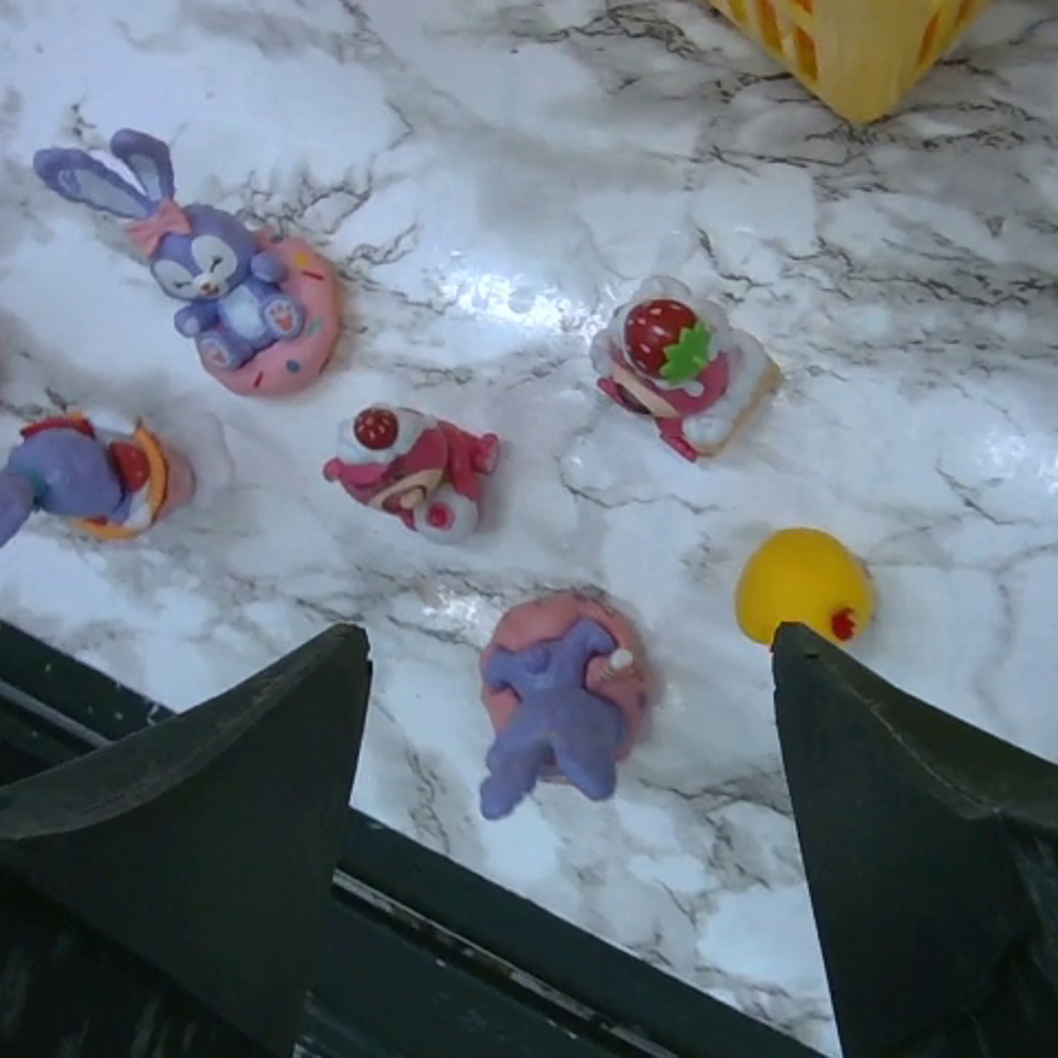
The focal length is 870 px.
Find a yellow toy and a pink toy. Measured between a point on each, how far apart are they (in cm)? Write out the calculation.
Yellow toy: pixel (801, 578), depth ~ 23.8 cm
Pink toy: pixel (408, 463), depth ~ 27.1 cm
Difference in the image plane ~ 12.0 cm
Depth difference = 27.1 - 23.8 = 3.3 cm
Distance = sqrt(difference in the image plane**2 + depth difference**2) = sqrt(12.0**2 + 3.3**2) = 12.4 cm
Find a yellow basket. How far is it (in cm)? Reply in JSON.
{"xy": [858, 54], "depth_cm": 21.7}
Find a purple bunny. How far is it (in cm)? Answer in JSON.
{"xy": [212, 265], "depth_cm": 29.6}
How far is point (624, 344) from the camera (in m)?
0.237
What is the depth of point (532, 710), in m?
0.265
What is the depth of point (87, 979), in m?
0.070
